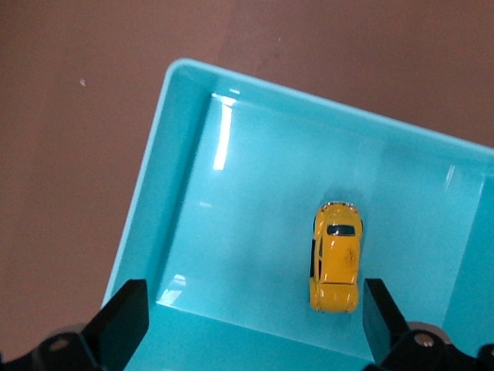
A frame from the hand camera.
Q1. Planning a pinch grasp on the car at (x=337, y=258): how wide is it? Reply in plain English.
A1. For the car at (x=337, y=258), the width is 4.4 cm.

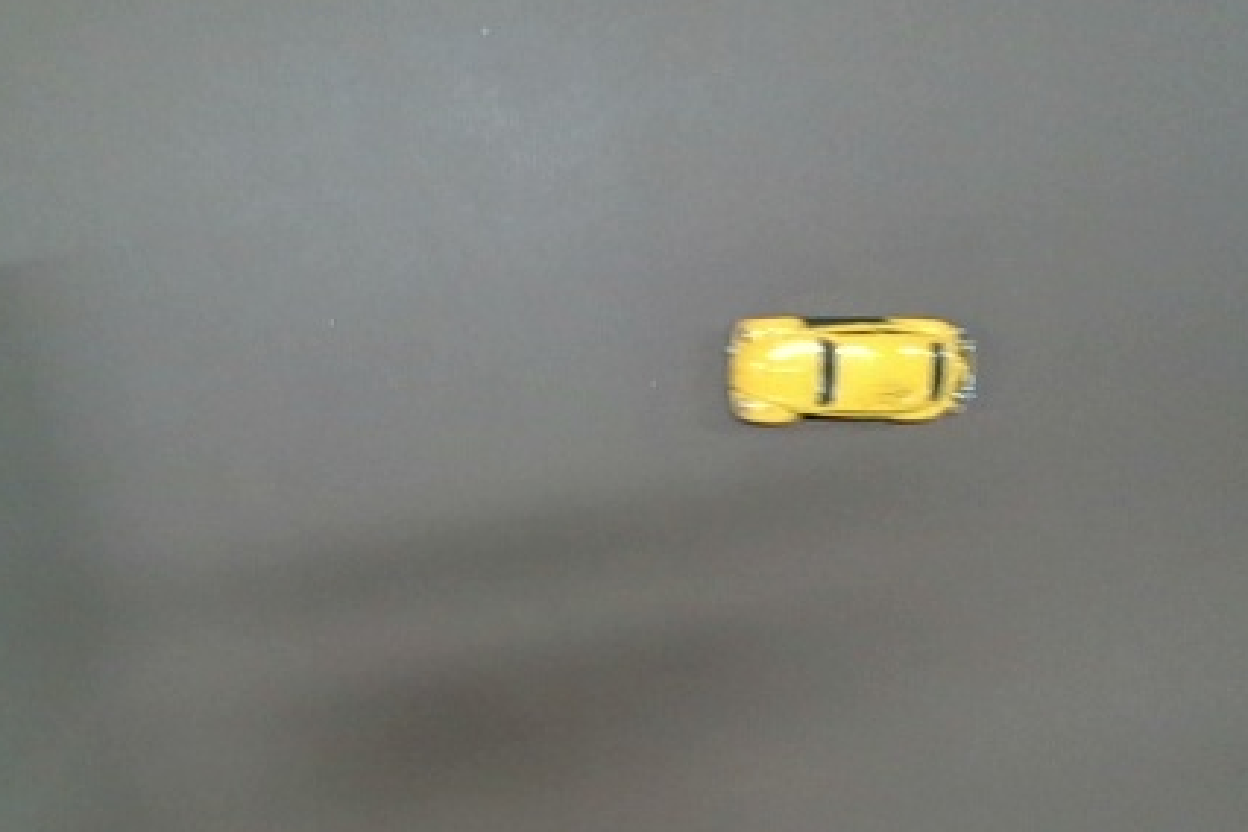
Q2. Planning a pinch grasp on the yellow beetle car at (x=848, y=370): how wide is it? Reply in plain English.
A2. For the yellow beetle car at (x=848, y=370), the width is 4.4 cm.

